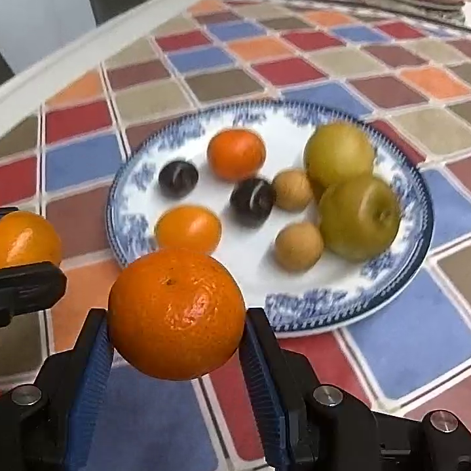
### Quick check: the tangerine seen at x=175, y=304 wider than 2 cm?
yes

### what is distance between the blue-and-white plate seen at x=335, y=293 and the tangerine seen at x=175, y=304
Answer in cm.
approximately 13.1 cm

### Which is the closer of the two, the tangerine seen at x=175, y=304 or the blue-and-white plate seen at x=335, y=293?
the tangerine

